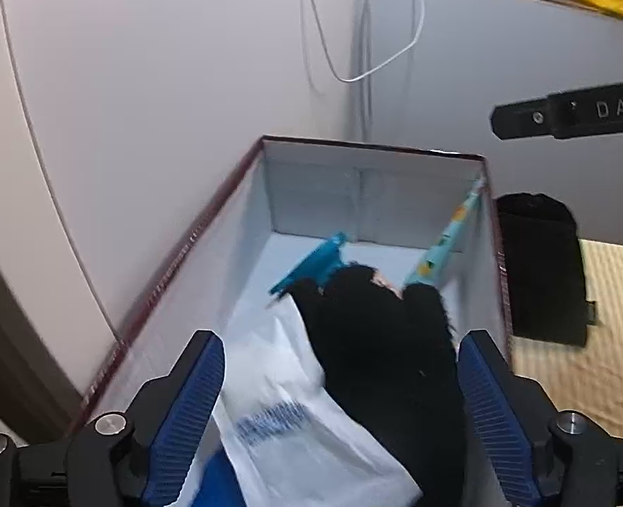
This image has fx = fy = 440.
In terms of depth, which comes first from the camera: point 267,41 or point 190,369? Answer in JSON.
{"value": "point 190,369"}
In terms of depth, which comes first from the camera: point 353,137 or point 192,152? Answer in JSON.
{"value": "point 192,152"}
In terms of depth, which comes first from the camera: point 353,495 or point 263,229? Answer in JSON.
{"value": "point 353,495"}
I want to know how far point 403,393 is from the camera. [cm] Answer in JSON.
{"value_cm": 19.5}
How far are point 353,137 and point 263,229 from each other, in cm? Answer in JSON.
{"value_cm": 41.0}
